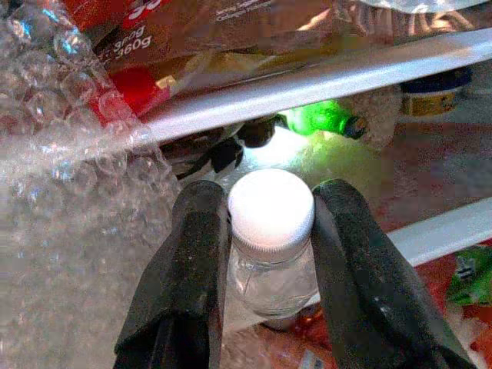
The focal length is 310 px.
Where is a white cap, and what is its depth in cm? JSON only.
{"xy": [270, 200], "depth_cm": 9.4}
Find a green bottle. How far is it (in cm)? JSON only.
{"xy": [325, 115], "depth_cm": 46.7}
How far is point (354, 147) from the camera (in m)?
0.464
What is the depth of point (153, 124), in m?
0.130
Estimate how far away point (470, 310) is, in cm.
39.5
